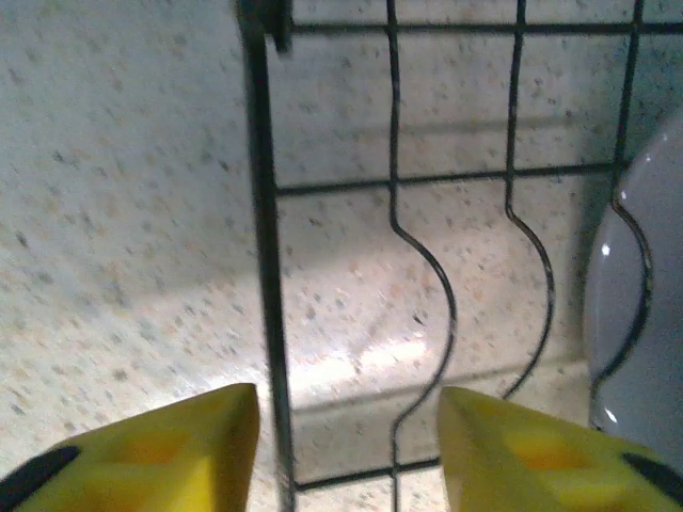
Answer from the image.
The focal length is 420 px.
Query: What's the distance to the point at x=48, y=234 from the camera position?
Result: 11.6 centimetres
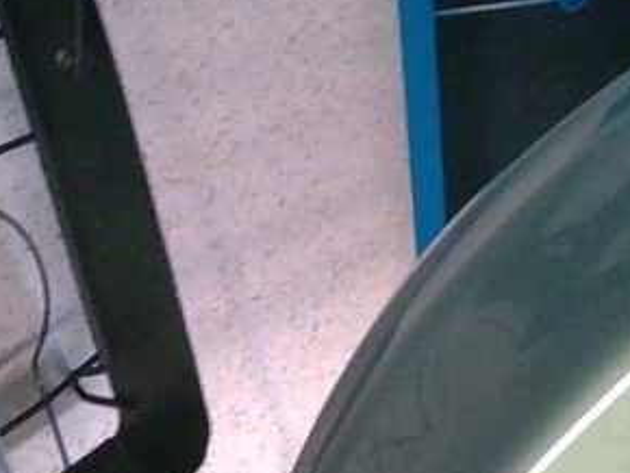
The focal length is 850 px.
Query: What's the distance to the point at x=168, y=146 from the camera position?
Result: 39.1 centimetres
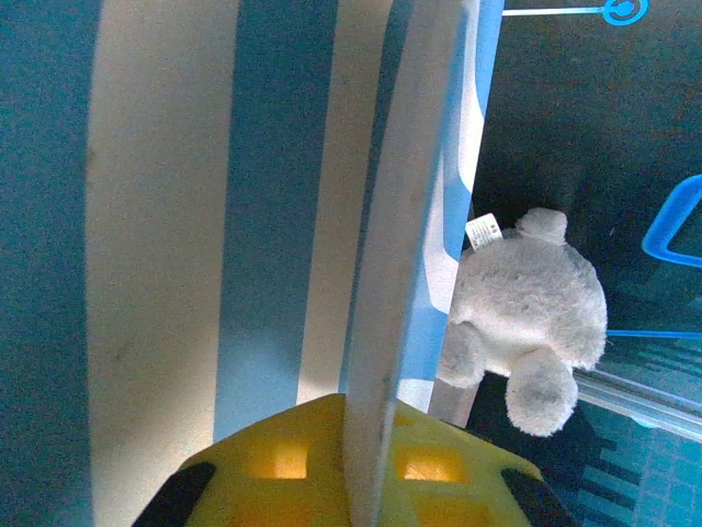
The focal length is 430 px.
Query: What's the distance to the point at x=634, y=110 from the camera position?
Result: 23.8 centimetres
